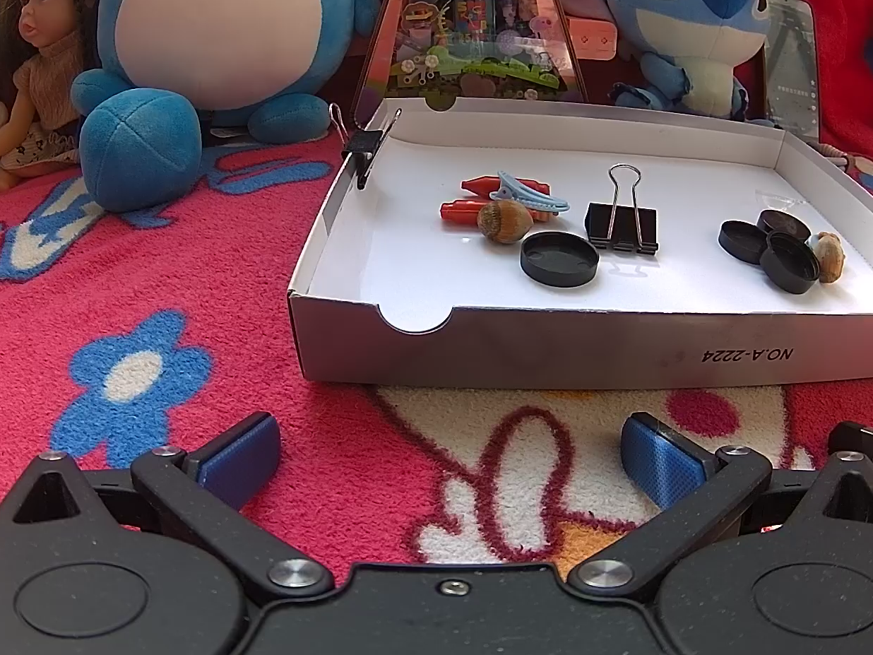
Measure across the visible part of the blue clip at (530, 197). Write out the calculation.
Physical span ~ 3.3 cm
Endpoints: (500, 186), (563, 211)
Span in the image = sqrt((563 - 500)**2 + (211 - 186)**2) = 68 px
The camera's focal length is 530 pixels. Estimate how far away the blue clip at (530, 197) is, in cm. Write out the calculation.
Distance = focal length * physical span / span in the image = 530 * 3.3 / 68 = 25.7 cm
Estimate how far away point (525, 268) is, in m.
0.217
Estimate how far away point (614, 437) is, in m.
0.150
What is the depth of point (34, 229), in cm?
24.2
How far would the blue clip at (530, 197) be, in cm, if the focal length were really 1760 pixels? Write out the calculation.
Distance = focal length * physical span / span in the image = 1760 * 3.3 / 68 = 85.4 cm
